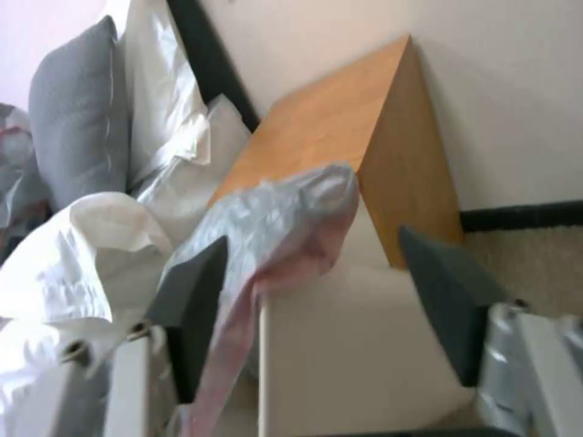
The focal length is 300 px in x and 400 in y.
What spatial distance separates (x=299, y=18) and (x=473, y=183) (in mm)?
516

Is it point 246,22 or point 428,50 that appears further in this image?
point 246,22

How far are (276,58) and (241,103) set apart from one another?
0.558 feet

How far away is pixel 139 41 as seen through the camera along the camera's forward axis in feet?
2.370

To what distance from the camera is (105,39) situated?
2.184ft

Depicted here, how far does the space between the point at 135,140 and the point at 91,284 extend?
38.8 cm

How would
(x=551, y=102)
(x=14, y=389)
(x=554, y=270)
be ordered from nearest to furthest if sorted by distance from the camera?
(x=14, y=389) → (x=551, y=102) → (x=554, y=270)

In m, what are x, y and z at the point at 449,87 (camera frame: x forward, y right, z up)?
(0.620, 0.331, 0.210)

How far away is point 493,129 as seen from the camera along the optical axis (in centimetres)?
62.8

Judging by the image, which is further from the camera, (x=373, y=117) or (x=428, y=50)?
(x=428, y=50)

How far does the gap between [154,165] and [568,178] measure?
0.949 metres

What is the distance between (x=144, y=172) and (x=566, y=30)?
2.999 ft

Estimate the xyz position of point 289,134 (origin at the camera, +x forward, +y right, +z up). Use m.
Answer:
(0.639, -0.006, 0.138)

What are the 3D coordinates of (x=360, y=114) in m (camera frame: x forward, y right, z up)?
(0.504, 0.117, 0.135)

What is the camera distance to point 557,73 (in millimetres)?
523

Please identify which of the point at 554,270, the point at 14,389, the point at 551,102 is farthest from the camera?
the point at 554,270

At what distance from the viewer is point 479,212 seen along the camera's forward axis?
75.7 centimetres

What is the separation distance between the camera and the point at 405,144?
0.542 m

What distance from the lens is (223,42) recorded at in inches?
32.45

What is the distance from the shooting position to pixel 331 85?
66.7 cm

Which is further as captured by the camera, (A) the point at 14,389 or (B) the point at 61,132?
(B) the point at 61,132

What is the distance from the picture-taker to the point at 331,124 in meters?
0.546

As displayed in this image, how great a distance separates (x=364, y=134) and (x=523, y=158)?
1.400ft
